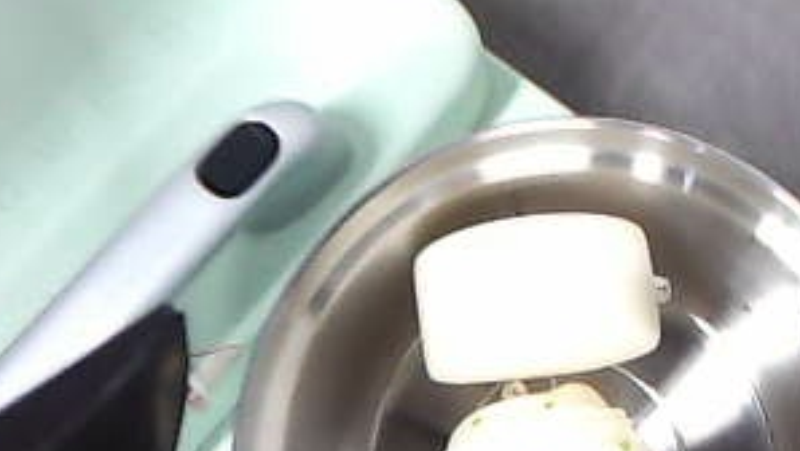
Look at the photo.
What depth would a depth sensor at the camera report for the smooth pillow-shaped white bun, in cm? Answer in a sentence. Its depth is about 29.8 cm.
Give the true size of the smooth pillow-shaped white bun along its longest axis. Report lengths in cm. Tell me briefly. About 6.4 cm.
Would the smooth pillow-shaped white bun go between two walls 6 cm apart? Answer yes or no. Yes
